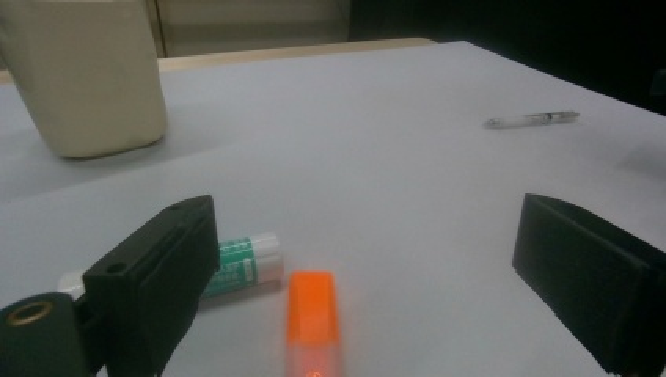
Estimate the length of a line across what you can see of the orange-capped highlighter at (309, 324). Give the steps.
Physical size ~ 2.3 cm
Edges: (288, 324), (336, 324)
Size in pixels = 336 - 288 = 48 px
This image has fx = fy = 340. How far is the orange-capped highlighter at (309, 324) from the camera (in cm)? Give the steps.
Distance = focal length * physical size / size in pixels = 340 * 2.3 / 48 = 16.3 cm
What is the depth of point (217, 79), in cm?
38.0
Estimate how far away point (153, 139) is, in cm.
26.8
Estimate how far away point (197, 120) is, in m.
0.31
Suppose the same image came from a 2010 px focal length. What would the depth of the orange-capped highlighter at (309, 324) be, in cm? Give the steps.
Distance = focal length * physical size / size in pixels = 2010 * 2.3 / 48 = 96.3 cm
